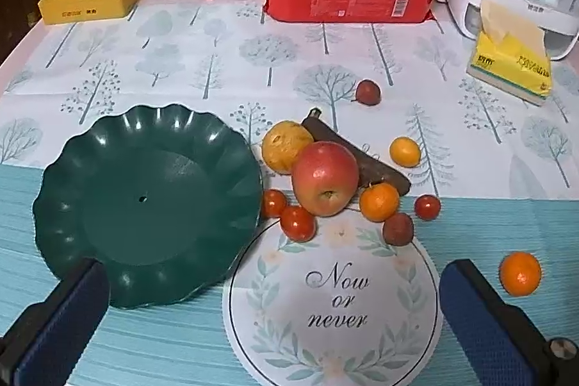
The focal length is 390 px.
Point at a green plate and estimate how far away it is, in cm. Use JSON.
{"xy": [156, 192], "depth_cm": 39.8}
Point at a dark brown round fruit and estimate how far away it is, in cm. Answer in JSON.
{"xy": [398, 229], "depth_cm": 35.3}
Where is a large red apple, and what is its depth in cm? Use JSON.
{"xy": [323, 174], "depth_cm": 35.2}
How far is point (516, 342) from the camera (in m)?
0.067
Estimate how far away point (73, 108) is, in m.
0.490
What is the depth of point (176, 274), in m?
0.336
